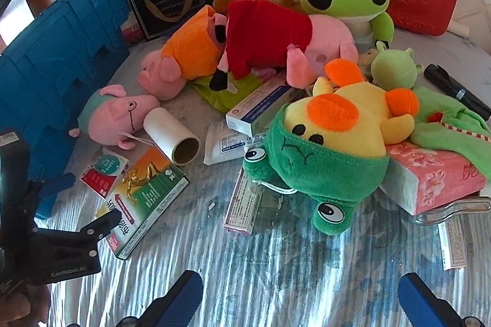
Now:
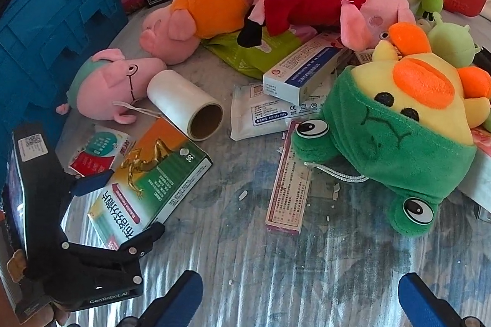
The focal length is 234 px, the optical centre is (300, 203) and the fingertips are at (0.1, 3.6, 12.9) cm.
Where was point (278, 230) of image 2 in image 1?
[233, 230]
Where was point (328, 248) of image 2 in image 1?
[271, 246]
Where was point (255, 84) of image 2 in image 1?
[224, 120]
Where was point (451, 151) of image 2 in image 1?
[350, 163]
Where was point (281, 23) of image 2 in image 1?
[240, 71]
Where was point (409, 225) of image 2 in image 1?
[324, 224]
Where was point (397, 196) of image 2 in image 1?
[316, 202]
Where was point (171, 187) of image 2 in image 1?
[158, 198]
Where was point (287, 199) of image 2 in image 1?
[240, 208]
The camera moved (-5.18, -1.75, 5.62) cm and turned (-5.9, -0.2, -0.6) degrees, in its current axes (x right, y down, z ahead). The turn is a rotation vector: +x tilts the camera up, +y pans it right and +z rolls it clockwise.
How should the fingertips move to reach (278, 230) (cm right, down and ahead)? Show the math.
In image 1: (233, 230)
Lens distortion: small
Without the rotation = (233, 230) rotated by (5.9, 0.2, 0.6) degrees = (234, 205)
Disparity in x = 234 - 278 = -44 px
Pixels from centre = 234 - 300 = -66 px
Depth = (focal length * move right - pixels from centre * move ahead) / disparity = (234 * (-5.18) - (-66) * 5.62) / (-44) = (-1212.12 - (-370.92)) / (-44) = -841.2 / (-44) = 19.1 cm
Right of the camera = (x - centre x) * depth / focal length = (278 - 300) * 19.1 / 234 = -1.8 cm
Down from the camera = (y - centre y) * depth / focal length = (230 - 203) * 19.1 / 234 = 2.2 cm
Offset = (right, down, depth) - fingertips = (-1.8, 2.2, 19.1) - (0.1, 3.6, 12.9) = (-1.9, -1.4, 6.2) cm
Between the fingers? no
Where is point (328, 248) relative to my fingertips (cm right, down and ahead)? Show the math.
In image 1: (271, 246)
Lens distortion: small
Without the rotation = (271, 246) rotated by (5.9, 0.2, 0.6) degrees = (272, 221)
Disparity in x = 272 - 328 = -56 px
Pixels from centre = 272 - 300 = -28 px
Depth = (focal length * move right - pixels from centre * move ahead) / disparity = (234 * (-5.18) - (-28) * 5.62) / (-56) = (-1212.12 - (-157.36)) / (-56) = -1054.76 / (-56) = 18.8 cm
Right of the camera = (x - centre x) * depth / focal length = (328 - 300) * 18.8 / 234 = 2.2 cm
Down from the camera = (y - centre y) * depth / focal length = (248 - 203) * 18.8 / 234 = 3.6 cm
Offset = (right, down, depth) - fingertips = (2.2, 3.6, 18.8) - (0.1, 3.6, 12.9) = (2.1, 0.0, 5.9) cm
Between the fingers? no
